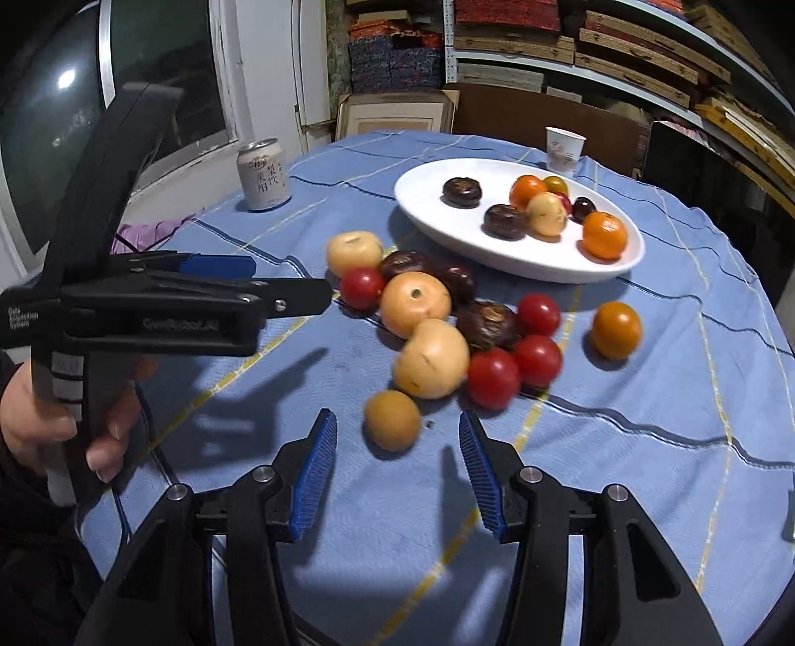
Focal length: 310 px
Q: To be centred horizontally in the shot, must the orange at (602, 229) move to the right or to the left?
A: left
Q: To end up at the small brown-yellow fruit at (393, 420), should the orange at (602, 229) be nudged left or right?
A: left
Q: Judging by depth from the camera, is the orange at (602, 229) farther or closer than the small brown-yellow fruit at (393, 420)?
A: farther
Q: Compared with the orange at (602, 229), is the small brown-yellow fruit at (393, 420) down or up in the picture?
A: down
